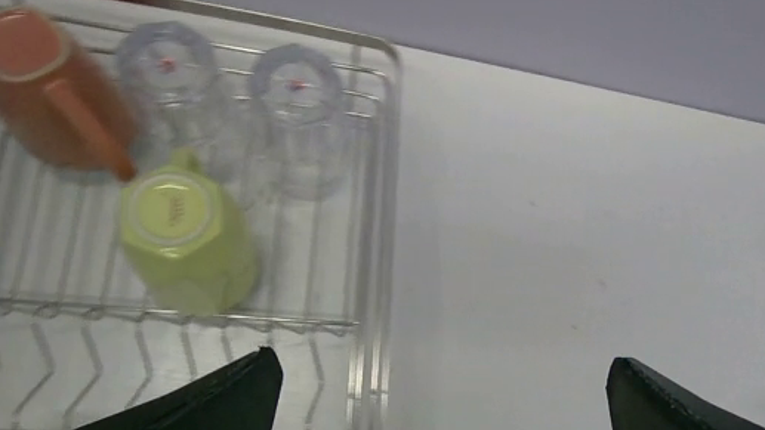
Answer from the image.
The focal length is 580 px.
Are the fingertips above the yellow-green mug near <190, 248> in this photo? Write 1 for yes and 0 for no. 0
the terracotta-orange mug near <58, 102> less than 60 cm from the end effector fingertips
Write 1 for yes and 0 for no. 1
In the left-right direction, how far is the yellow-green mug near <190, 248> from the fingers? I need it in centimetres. left: 16.4 cm
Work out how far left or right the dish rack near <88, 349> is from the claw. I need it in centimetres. left: 29.0 cm
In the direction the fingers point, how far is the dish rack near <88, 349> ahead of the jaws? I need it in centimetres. approx. 16.8 cm
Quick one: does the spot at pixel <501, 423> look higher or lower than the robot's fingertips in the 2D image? lower
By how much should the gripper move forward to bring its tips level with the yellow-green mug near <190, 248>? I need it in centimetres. approx. 16.2 cm
